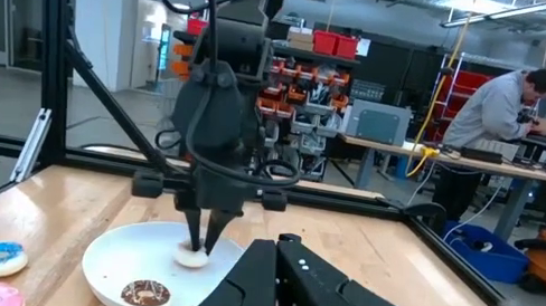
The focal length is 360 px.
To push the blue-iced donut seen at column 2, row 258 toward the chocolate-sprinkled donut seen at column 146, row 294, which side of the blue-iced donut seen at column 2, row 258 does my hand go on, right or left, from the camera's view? left
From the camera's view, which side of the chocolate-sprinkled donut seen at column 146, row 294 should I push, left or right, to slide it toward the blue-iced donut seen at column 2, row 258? right
